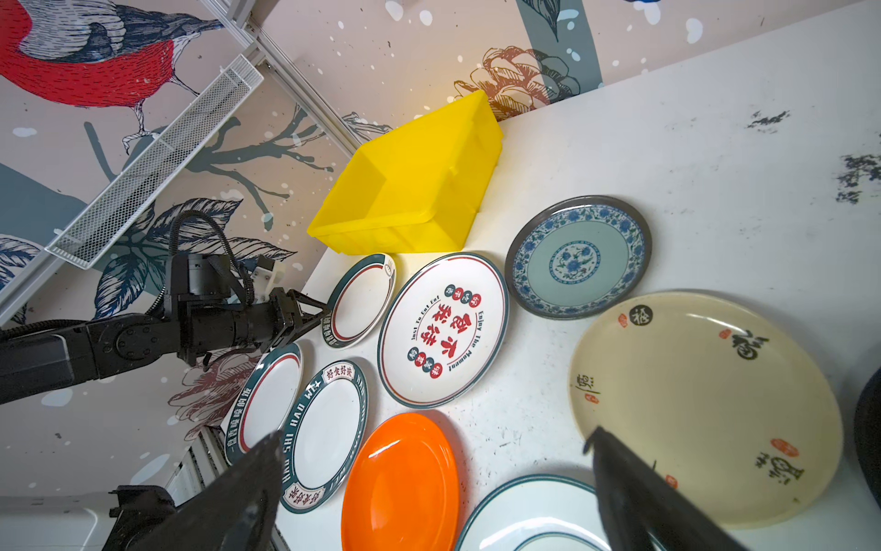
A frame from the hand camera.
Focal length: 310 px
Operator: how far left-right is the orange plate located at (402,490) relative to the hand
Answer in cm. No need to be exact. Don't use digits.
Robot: Four centimetres to the left.
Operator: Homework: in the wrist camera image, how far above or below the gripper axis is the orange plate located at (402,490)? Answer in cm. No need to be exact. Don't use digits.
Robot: Twenty-five centimetres down.
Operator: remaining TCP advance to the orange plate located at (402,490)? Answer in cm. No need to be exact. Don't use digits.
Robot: Thirteen centimetres.
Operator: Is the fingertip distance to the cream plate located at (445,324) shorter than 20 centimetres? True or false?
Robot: False.
